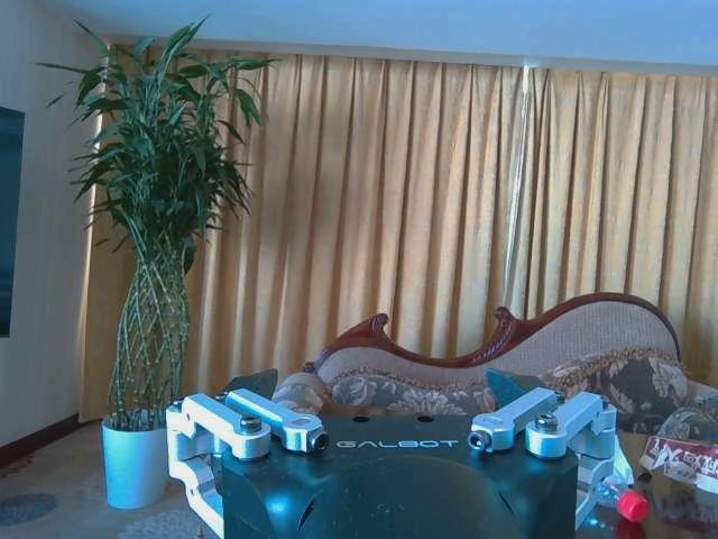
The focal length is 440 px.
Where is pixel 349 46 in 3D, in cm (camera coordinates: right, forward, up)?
(-6.3, 244.1, 127.1)

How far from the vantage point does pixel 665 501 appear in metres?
0.586

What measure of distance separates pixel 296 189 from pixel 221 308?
0.840 m

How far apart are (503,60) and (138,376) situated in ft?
8.279

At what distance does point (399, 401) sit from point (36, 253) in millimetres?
2006

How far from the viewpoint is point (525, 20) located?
1.997 m

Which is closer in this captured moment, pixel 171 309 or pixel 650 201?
pixel 171 309

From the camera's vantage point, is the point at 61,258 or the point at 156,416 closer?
the point at 156,416

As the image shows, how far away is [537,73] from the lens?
2.558 meters

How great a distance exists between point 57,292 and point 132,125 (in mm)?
1186

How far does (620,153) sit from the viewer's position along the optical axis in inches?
100.45

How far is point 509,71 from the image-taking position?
8.348 ft

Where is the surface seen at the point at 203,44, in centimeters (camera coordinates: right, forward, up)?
(-90.9, 253.7, 133.7)

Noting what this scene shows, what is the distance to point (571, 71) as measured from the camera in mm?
2560

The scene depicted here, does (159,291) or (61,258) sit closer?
(159,291)

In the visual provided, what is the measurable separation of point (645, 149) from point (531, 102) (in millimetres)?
719

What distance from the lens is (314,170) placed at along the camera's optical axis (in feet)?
8.581

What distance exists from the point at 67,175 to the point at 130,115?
91.1 cm

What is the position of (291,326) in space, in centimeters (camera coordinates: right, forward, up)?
(-41.6, 264.2, -30.3)

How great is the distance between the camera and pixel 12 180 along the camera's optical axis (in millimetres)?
1809

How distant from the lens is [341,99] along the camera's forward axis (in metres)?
2.605
